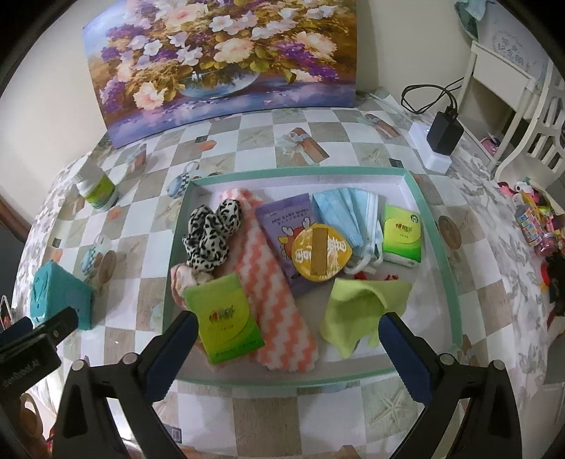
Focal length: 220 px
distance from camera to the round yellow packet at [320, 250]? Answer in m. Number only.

0.19

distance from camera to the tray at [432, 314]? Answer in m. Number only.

0.19

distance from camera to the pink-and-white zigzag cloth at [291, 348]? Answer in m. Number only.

0.18

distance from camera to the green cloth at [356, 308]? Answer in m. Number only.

0.16

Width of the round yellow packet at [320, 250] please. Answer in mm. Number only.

50

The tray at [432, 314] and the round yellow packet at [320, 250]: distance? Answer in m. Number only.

0.15

